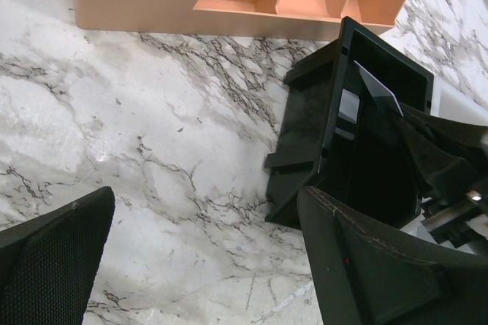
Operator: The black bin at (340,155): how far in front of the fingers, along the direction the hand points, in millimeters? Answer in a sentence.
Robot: The approach depth from the fingertips to the black bin at (340,155) is about 137 millimeters.
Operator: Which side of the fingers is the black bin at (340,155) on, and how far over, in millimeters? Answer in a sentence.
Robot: Lining my fingers up with the black bin at (340,155) takes a sideways move of 138 millimeters right.
